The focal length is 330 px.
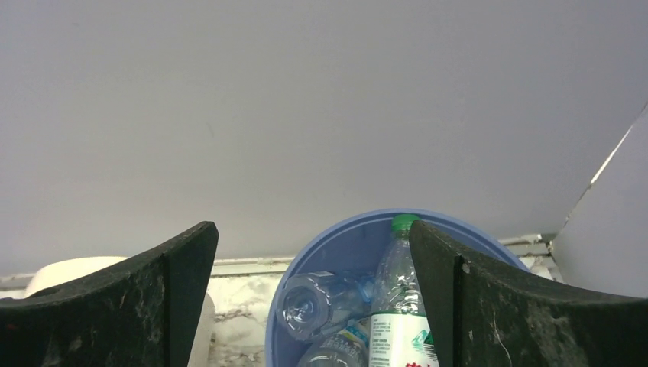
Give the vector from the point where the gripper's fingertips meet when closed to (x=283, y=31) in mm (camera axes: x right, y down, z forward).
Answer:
(-36, -172, 180)

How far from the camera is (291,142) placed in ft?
1.432

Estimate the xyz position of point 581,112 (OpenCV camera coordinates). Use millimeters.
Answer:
(319, -92, 409)

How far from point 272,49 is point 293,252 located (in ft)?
1.337

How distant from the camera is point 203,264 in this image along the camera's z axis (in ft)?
0.435

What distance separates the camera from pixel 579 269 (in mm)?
554

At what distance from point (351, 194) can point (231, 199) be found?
188mm

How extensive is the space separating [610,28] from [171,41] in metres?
0.450

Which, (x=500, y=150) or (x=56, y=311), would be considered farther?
(x=500, y=150)

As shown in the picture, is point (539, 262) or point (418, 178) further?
point (539, 262)

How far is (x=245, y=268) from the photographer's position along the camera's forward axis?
2.119 ft

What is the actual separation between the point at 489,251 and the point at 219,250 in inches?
19.25

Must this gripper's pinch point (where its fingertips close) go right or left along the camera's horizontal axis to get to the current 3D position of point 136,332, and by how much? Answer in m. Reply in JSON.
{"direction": "left", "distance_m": 0.043}

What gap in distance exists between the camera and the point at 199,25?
1.062ft

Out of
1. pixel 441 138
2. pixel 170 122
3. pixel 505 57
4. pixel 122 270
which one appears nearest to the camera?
pixel 122 270

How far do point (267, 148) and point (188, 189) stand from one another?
0.511 feet

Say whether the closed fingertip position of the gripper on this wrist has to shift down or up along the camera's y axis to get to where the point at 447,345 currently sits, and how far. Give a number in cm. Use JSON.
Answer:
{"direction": "down", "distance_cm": 3.3}

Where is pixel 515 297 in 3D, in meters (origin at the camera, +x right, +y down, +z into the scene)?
(0.039, 0.023, 0.068)

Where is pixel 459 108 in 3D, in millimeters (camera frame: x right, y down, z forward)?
(162, -94, 402)

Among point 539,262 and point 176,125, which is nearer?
point 176,125

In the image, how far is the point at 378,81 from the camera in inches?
14.66

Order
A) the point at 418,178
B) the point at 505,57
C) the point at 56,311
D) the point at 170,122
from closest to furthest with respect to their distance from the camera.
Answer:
1. the point at 56,311
2. the point at 505,57
3. the point at 170,122
4. the point at 418,178

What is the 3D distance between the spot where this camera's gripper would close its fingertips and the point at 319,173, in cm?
33.4

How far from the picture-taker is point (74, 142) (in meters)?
0.433

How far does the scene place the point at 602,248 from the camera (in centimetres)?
49.9

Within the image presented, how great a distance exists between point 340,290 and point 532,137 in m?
0.336

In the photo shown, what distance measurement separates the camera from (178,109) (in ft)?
1.299
